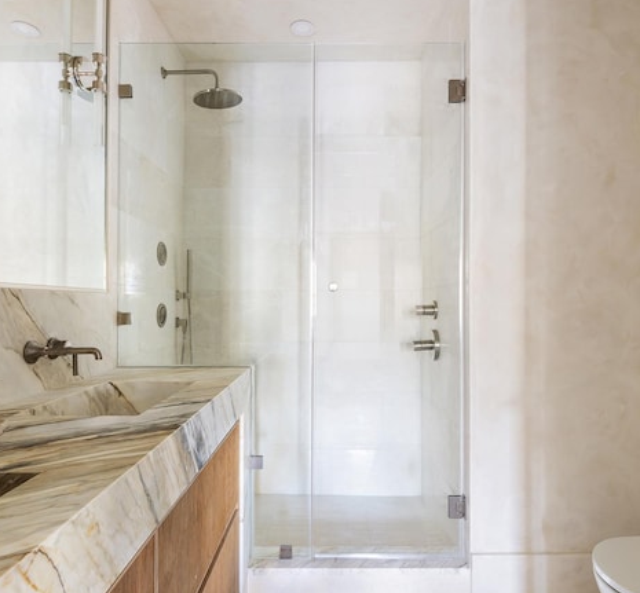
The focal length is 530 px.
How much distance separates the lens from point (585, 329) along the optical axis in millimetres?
2031

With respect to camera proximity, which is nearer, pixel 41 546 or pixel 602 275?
pixel 41 546

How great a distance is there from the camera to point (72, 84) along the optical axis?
1.68 meters

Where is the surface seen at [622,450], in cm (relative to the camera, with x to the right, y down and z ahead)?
(115, 59, 201)

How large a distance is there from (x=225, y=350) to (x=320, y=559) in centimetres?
91

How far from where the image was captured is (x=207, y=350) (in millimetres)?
2154

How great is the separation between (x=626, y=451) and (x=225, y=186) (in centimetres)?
187

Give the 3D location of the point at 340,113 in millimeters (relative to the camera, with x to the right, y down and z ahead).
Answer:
(83, -738, 2229)

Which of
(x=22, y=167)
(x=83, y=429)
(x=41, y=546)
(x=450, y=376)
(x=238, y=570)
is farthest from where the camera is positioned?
(x=450, y=376)

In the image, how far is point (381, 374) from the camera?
220 centimetres

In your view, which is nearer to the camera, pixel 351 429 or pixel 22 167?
pixel 22 167

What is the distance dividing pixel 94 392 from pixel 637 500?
6.51 ft

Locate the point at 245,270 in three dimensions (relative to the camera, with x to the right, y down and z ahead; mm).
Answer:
(-301, -102, 2164)

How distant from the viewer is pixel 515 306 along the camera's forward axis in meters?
2.02

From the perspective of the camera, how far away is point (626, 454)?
2.01 m

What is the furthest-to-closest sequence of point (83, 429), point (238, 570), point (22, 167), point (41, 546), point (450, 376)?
1. point (450, 376)
2. point (238, 570)
3. point (22, 167)
4. point (83, 429)
5. point (41, 546)

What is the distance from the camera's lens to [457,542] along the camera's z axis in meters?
2.05

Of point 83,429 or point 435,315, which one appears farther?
point 435,315

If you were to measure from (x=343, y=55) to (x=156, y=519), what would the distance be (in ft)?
6.45

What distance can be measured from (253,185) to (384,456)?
1237mm

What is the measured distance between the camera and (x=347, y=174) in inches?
87.0

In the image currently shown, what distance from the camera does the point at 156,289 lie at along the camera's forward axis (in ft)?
7.13

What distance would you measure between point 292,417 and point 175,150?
1.19 metres
